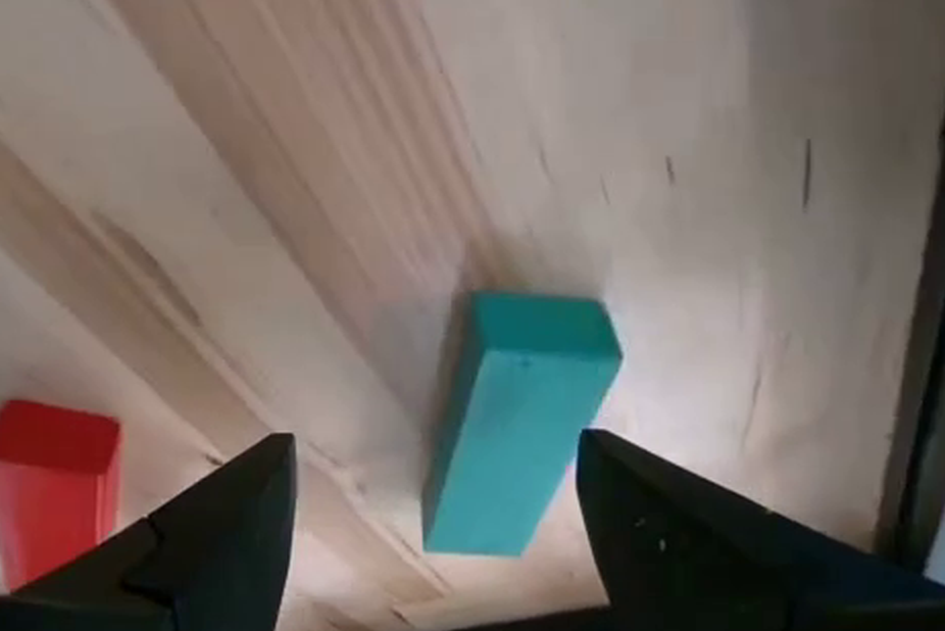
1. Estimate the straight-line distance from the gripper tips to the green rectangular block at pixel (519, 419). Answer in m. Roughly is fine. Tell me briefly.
0.02 m from the fingertips.
